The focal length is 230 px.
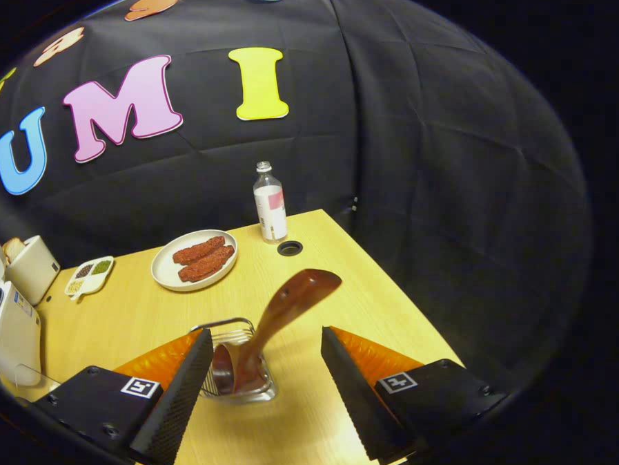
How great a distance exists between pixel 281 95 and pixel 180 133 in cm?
33.8

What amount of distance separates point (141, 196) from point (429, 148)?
89.4 centimetres

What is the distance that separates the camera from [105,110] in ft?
1.026

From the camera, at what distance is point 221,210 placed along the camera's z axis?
658 millimetres

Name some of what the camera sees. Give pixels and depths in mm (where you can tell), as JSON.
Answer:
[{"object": "clear bottle", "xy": [270, 205]}, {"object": "wooden spoon", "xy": [277, 320]}, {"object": "wire chopstick holder", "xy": [235, 368]}, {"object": "desk", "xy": [374, 306], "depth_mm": 321}]

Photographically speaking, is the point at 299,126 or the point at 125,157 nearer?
the point at 125,157

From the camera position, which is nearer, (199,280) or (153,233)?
(199,280)

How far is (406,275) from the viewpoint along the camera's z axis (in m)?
0.797

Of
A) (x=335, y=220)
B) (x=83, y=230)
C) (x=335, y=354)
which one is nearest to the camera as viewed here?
(x=335, y=354)

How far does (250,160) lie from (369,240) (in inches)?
22.91

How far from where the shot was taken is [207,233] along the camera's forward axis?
50.7 cm

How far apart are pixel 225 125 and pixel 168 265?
464 millimetres

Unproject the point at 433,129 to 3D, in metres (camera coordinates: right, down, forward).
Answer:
(0.401, -0.348, 0.530)

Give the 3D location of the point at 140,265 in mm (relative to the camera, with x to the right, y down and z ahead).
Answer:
(-414, 95, 427)

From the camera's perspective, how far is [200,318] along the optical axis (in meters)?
0.307

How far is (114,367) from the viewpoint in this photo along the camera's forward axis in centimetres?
17.8

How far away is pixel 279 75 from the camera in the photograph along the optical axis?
1.724 ft

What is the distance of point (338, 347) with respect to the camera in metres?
0.111
